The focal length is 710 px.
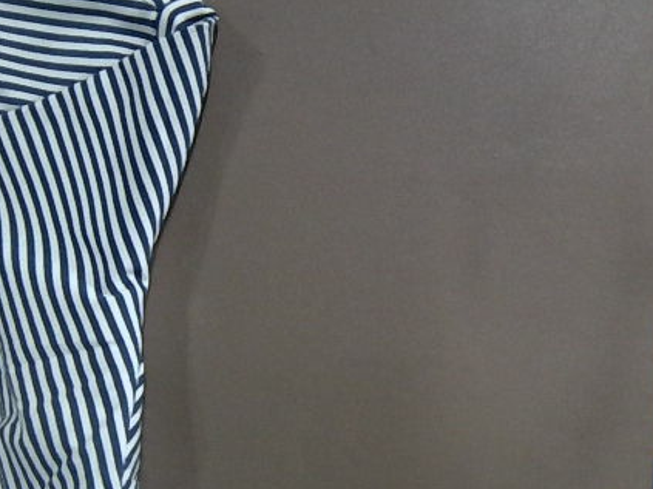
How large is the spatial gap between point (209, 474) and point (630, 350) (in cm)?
17.8

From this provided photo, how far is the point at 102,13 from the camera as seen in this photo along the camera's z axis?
31.2 centimetres

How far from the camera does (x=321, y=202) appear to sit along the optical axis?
29.7 centimetres

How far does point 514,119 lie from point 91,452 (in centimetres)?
21.3

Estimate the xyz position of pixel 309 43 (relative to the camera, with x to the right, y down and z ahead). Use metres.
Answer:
(-0.007, -0.083, 0.304)

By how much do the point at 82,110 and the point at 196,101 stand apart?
0.166ft

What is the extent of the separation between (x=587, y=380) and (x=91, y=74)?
9.50 inches

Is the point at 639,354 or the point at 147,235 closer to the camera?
the point at 639,354

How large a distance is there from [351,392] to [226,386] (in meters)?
0.052

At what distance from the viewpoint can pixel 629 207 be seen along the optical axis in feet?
0.910

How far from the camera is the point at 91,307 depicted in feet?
0.953

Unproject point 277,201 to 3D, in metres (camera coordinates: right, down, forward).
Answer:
(-0.020, -0.018, 0.300)

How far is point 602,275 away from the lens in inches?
10.89

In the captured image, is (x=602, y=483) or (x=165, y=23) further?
(x=165, y=23)

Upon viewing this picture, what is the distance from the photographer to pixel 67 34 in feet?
1.044

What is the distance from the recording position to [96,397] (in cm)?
28.5

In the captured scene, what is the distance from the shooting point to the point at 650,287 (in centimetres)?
27.3

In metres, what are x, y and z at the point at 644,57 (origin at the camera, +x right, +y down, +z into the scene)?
(0.126, -0.074, 0.281)

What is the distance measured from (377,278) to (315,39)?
0.337 ft

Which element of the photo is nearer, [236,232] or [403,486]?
[403,486]

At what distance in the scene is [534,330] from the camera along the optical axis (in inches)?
10.97
